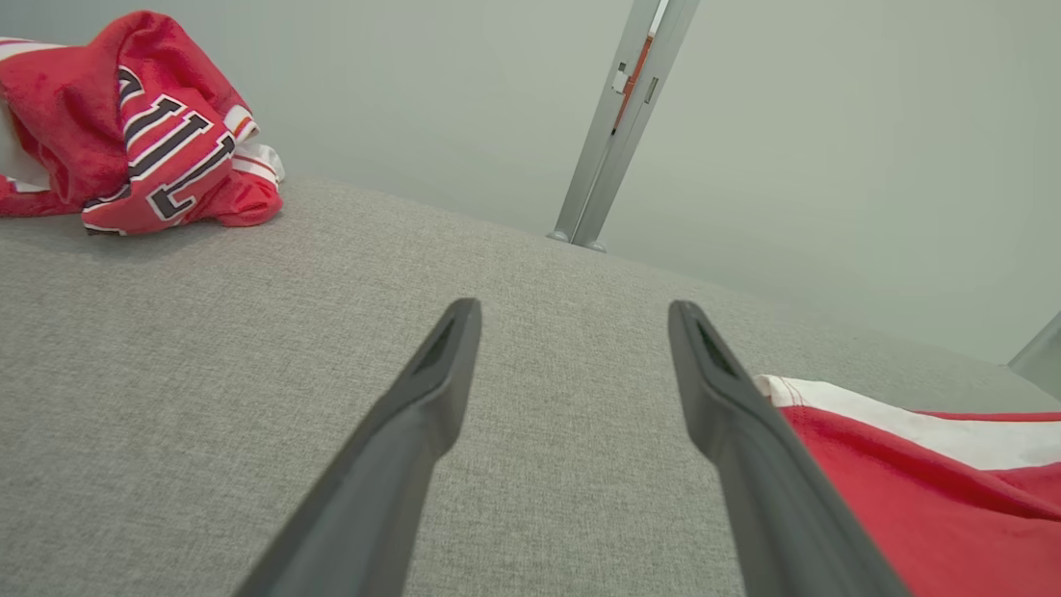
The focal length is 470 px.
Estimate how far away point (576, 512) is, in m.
0.203
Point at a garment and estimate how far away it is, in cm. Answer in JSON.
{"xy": [982, 527], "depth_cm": 25.4}
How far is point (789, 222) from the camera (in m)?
0.766
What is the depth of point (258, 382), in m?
0.206
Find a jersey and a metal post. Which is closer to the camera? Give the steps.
Jersey: pixel (125, 133), depth: about 22.8 cm
Metal post: pixel (626, 104), depth: about 66.0 cm
Compare the depths: 22.8 < 66.0
Answer: jersey
